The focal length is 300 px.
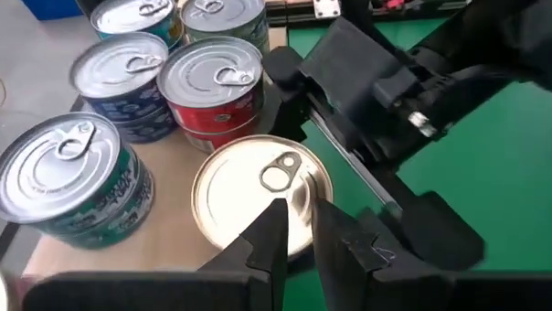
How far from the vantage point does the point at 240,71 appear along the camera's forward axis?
9.23 inches

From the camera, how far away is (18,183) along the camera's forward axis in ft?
0.628

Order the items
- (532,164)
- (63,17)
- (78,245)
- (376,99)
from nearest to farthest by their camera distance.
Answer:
(376,99)
(78,245)
(532,164)
(63,17)

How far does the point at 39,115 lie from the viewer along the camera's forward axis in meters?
1.731

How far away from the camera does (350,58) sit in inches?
5.67

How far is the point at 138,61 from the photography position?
0.256 meters

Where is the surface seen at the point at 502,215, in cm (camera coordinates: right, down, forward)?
(27.7, 7.3, 36.1)

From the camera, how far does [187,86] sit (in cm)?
22.9

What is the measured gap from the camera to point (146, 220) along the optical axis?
232mm

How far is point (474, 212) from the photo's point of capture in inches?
14.43

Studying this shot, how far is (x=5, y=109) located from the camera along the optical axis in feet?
5.860

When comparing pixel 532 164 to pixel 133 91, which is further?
pixel 532 164

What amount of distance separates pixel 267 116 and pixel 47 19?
9.824 feet

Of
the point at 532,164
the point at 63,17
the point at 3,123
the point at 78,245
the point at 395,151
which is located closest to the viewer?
the point at 395,151

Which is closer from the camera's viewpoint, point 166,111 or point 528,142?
point 166,111

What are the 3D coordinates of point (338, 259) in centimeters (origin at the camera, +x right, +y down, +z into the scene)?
(1.6, 2.6, 7.5)

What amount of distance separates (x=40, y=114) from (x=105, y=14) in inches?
74.10

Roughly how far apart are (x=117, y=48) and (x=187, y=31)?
67mm

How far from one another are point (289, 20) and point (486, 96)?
53.0 centimetres

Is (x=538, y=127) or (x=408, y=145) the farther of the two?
(x=538, y=127)

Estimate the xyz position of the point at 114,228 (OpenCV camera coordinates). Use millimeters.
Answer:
(-116, 52, 209)

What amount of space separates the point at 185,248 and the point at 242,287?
20.0 cm

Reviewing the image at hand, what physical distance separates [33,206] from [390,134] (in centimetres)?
22.0
